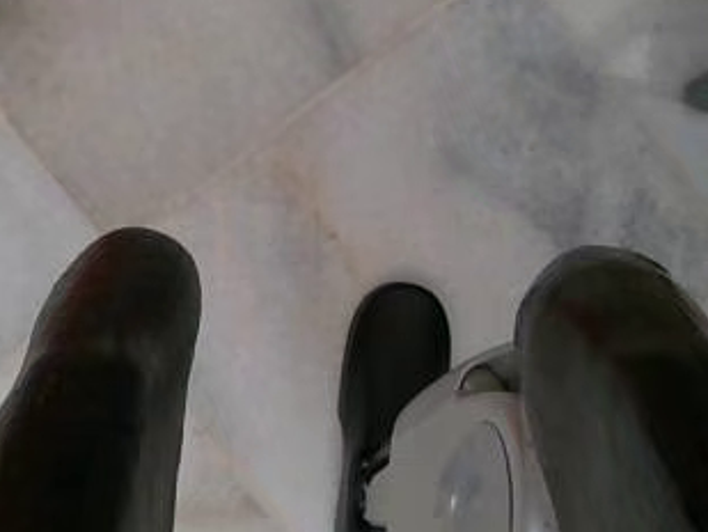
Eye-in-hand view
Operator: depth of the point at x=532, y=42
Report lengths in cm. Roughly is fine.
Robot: Close to 66 cm.
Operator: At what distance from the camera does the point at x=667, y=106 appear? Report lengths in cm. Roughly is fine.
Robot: About 66 cm.
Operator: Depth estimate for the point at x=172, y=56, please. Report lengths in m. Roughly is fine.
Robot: 0.64 m, roughly.
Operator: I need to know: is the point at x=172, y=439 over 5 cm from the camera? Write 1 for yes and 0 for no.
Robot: 1
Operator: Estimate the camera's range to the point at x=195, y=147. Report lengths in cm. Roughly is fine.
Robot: Estimated at 64 cm.
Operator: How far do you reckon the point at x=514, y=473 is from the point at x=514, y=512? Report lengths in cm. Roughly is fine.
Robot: I get 1 cm.
